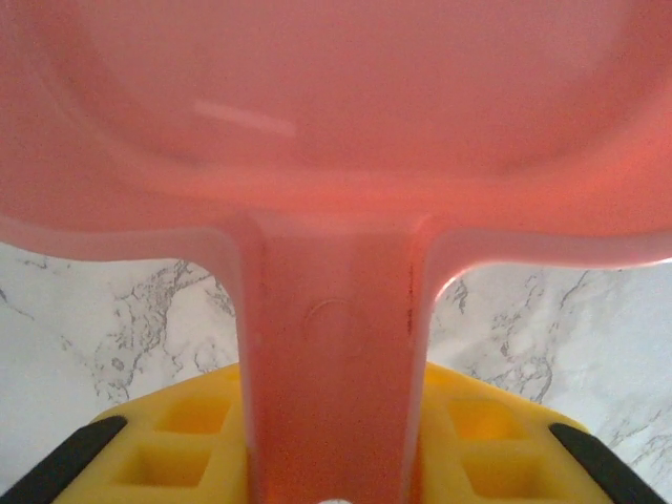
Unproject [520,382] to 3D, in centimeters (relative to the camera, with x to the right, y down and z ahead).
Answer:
(6.4, 4.5, 14.0)

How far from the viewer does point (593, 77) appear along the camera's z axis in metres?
0.076

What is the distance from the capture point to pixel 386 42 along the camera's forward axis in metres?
0.076

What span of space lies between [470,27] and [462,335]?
0.289 ft

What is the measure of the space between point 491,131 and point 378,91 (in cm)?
2.3

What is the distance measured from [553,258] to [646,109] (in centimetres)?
4.2

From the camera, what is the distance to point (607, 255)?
0.053 metres

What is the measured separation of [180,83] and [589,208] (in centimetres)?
7.6

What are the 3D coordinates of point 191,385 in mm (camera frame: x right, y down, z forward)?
(-25, 24, 73)

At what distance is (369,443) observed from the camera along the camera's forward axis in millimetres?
62

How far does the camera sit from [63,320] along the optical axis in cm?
12.7

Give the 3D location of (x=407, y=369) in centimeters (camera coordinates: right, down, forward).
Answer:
(1.0, 1.7, 5.9)

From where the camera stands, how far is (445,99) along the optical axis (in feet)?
0.258

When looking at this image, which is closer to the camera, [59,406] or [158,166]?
[158,166]

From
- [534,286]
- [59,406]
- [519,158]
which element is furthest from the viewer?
[59,406]

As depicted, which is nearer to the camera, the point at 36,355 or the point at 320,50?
the point at 320,50

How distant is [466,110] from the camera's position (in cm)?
7.9

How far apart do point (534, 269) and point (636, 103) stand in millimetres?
53

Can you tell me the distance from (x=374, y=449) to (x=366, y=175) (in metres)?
0.049

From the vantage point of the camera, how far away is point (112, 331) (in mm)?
129

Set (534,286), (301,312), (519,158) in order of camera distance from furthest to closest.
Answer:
(534,286), (519,158), (301,312)

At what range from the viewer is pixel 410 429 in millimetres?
61

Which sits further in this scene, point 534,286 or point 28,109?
point 534,286
